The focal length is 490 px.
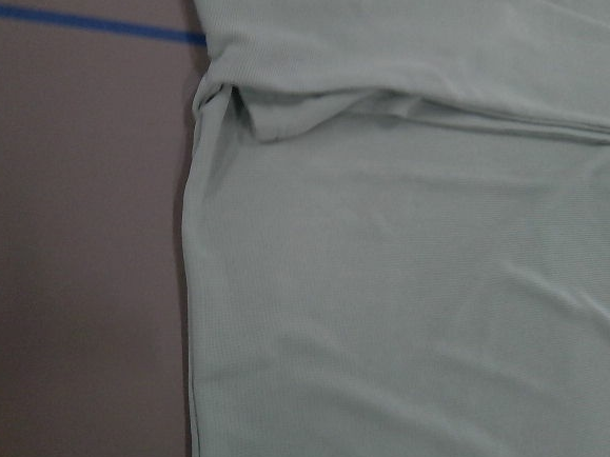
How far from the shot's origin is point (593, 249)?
0.399 m

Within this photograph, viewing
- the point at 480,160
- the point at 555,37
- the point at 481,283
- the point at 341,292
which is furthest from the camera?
the point at 555,37

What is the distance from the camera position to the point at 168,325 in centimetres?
28.1

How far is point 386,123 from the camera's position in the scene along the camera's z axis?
14.50 inches

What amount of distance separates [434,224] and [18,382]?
276mm

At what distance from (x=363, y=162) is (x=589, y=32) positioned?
0.982ft

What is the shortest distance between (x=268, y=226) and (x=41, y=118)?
0.149m

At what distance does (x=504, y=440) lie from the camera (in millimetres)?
325

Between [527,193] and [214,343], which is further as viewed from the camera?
[527,193]

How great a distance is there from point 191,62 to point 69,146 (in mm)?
99

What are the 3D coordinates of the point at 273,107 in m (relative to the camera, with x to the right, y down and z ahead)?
(-0.021, -0.081, 0.330)

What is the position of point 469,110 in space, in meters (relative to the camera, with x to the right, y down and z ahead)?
(0.131, -0.094, 0.390)

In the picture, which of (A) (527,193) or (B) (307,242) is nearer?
(B) (307,242)

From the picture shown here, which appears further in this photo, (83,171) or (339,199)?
(339,199)

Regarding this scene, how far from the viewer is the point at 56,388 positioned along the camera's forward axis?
256 mm

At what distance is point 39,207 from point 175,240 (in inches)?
3.02

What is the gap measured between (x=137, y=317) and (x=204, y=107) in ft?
0.449

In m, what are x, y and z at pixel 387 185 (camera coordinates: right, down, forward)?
(0.059, -0.031, 0.353)

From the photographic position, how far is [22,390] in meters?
0.251

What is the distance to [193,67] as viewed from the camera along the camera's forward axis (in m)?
0.332

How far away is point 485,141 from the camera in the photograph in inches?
15.53

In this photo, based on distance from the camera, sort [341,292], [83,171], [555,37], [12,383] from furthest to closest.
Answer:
[555,37] → [341,292] → [83,171] → [12,383]

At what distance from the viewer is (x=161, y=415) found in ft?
0.875
